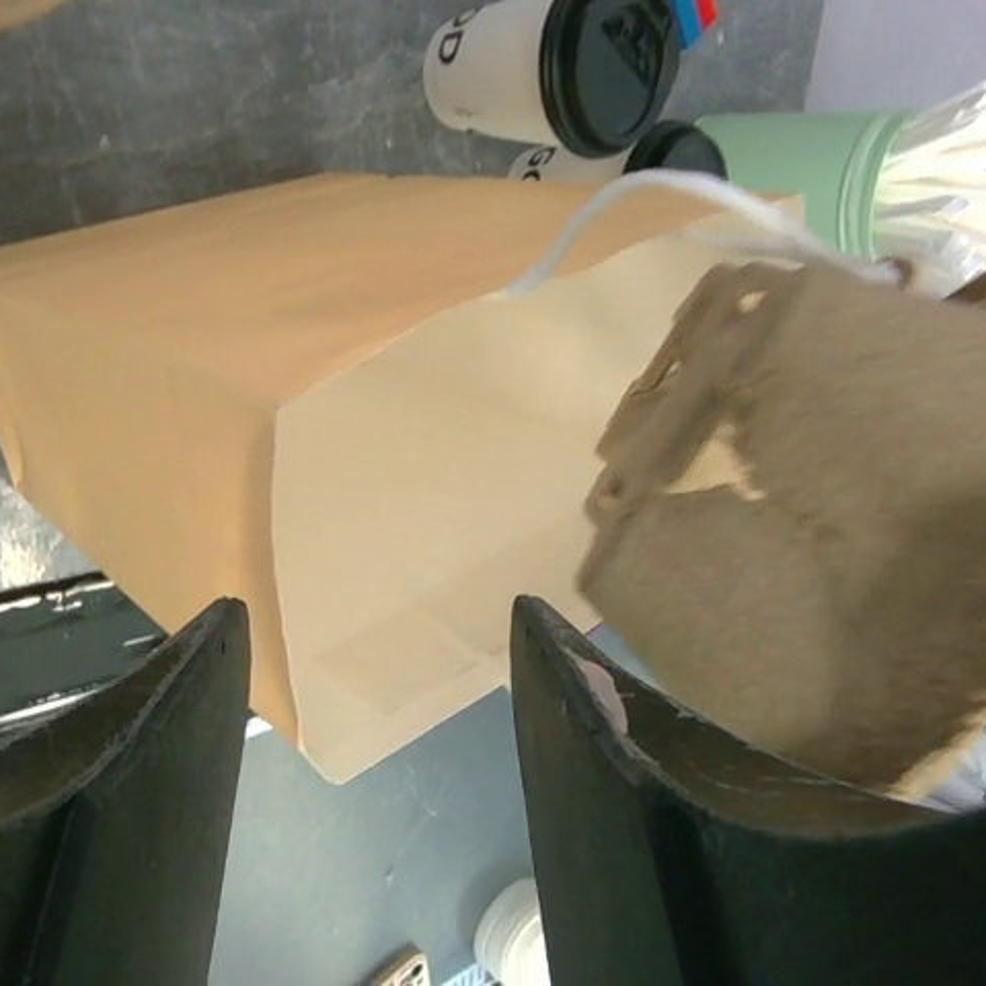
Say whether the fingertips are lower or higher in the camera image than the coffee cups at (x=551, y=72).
Lower
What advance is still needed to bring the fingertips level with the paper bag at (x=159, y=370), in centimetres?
Approximately 9.3 centimetres
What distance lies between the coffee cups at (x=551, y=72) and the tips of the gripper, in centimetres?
Approximately 36.2 centimetres
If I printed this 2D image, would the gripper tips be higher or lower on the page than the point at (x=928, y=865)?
Higher
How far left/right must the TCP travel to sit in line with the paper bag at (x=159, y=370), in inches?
Left: 2.3 inches
